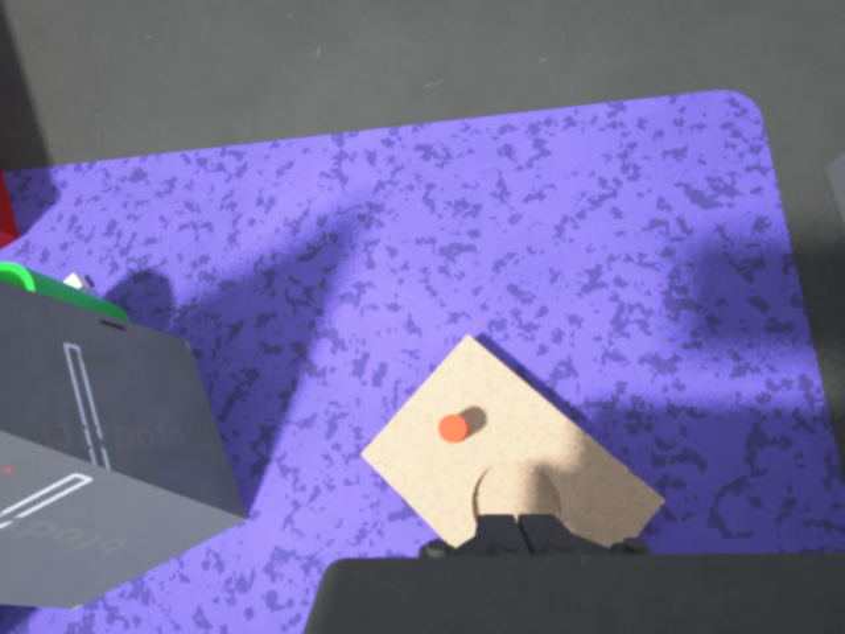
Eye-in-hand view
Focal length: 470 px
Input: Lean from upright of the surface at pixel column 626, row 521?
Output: 90 deg.
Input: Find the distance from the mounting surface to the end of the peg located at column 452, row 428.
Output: 1.4 cm.
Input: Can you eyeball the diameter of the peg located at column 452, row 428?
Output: 0.9 cm.
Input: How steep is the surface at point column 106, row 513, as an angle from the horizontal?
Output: 68 deg.
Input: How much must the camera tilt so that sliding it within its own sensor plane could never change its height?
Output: 17 deg.
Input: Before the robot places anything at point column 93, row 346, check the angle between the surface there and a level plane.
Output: 90 deg.
